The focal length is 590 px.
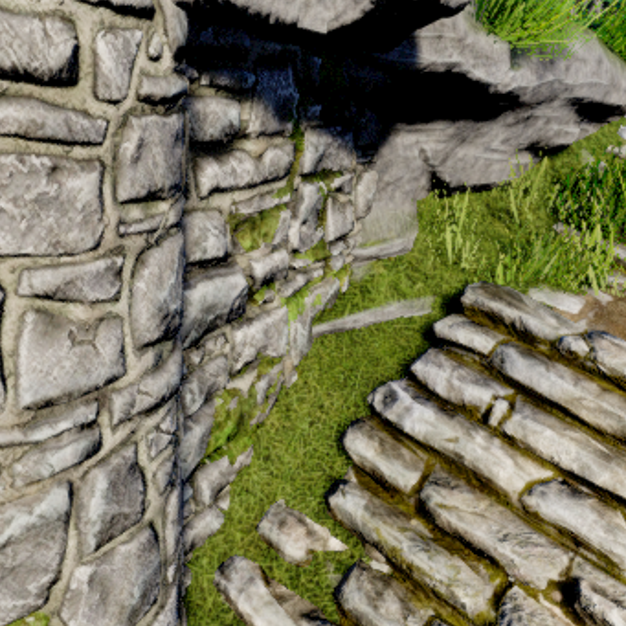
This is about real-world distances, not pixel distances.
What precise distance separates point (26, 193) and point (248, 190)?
1.48 metres

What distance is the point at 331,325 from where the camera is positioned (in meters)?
4.38

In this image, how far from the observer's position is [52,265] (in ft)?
6.88

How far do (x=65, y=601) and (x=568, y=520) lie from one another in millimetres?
2543

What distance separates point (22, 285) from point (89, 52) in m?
0.80

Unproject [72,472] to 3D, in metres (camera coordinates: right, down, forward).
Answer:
(-0.87, 0.59, 2.27)

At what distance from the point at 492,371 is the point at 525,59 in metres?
2.51

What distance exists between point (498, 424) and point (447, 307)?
130 cm

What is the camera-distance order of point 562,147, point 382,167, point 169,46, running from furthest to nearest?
point 562,147
point 382,167
point 169,46

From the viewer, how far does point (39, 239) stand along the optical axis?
6.69 ft

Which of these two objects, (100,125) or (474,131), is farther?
(474,131)

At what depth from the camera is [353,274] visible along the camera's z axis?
15.7ft

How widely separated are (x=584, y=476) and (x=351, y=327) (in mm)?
1929

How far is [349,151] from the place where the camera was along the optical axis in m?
4.27

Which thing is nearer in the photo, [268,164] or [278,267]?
[268,164]

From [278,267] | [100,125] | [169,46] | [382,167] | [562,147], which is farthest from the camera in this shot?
[562,147]

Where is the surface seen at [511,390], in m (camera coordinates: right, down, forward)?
(1.39, 0.53, 3.94)

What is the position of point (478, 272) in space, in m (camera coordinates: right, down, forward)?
(1.39, -0.34, 4.76)

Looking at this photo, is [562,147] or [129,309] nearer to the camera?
[129,309]

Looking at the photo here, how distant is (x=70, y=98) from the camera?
2.04m

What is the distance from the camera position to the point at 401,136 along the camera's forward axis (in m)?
4.80

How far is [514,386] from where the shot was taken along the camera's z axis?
13.2 ft

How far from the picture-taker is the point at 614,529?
314cm
